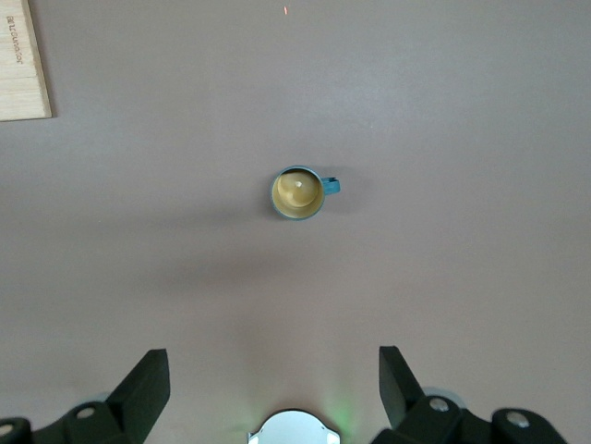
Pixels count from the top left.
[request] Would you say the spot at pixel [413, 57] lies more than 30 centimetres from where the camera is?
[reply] yes
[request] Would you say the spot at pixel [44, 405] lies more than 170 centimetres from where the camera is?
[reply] no
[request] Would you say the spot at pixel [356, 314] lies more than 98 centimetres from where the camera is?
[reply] no
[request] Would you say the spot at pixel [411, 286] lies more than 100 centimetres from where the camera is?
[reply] no
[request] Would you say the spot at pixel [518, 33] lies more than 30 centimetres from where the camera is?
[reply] yes
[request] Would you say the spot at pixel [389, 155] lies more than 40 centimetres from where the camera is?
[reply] yes
